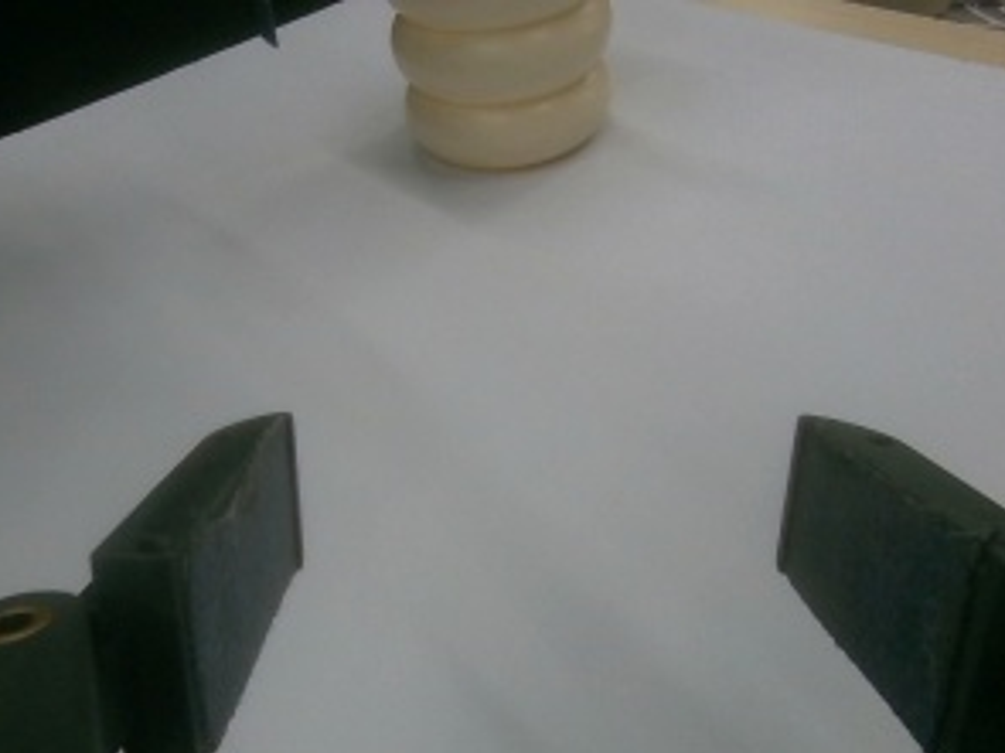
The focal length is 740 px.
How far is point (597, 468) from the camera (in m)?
0.23
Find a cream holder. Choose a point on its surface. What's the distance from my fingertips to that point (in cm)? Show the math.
Where the fingertips would meet: pixel (530, 452), depth ≈ 11.2 cm
Cream holder: pixel (502, 59), depth ≈ 31.1 cm
Ahead = object depth - fingertip depth = 31.1 - 11.2 = 19.9 cm
Right of the fingertips ≈ 0.4 cm
Down from the fingertips ≈ -15.4 cm
Distance = √(ahead² + right² + down²) = √(19.9² + 0.4² + (-15.4)²) = 25.2 cm
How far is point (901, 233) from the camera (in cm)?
28.8
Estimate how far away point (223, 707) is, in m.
0.07
